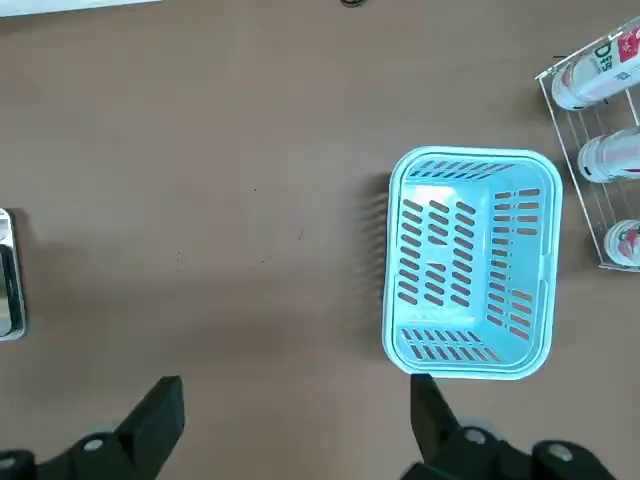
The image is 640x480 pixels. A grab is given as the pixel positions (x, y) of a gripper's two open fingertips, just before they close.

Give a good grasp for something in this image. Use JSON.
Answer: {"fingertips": [[377, 261], [400, 261]]}

